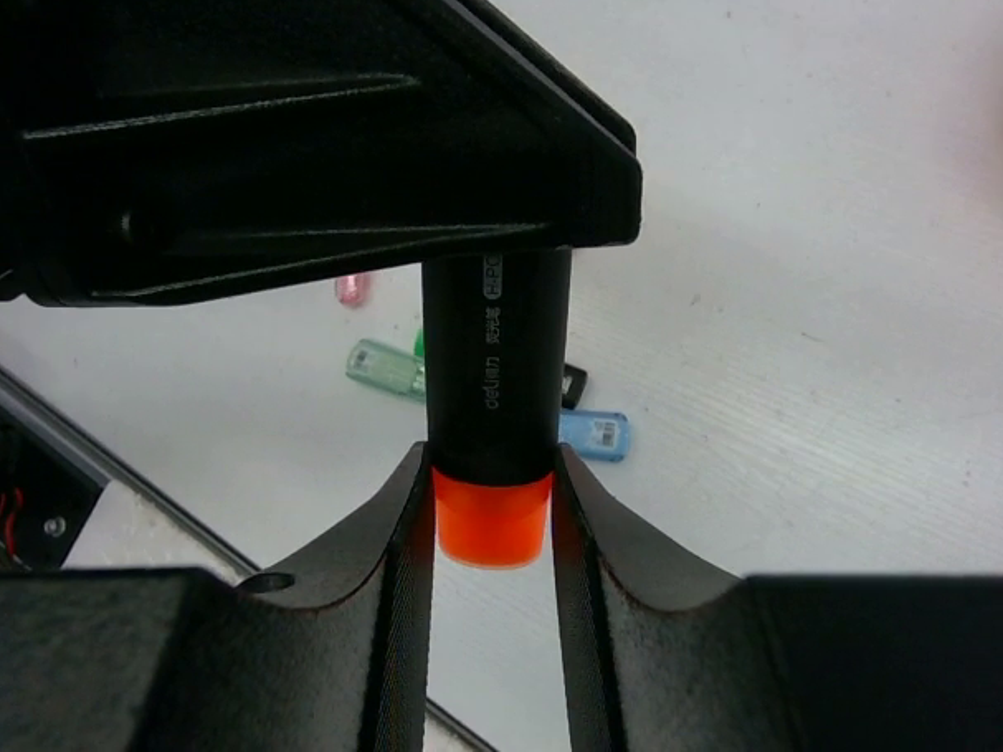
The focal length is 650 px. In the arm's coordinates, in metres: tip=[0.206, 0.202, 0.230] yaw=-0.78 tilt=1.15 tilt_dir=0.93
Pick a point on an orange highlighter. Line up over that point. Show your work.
Orange highlighter: pixel (493, 356)
Spot straight below the gripper: (496, 443)
Offset right in the picture ≈ 0.011 m
Offset up in the picture ≈ 0.012 m
Picture right, in the arm's axes = (cos(yaw), sin(yaw)) = (cos(-0.78), sin(-0.78)) = (0.711, -0.703)
Picture up, in the arm's axes = (-sin(yaw), cos(yaw)) = (0.703, 0.711)
Move = offset right × picture right + offset up × picture up = 0.011 × (0.711, -0.703) + 0.012 × (0.703, 0.711) = (0.016, 0.001) m
Goal = tip + move = (0.206, 0.202) + (0.016, 0.001) = (0.222, 0.203) m
Distance to move = √(0.016² + 0.001²) = 0.016 m
Lined up before the move (within 0.02 m)? 0.016 < 0.02, so yes
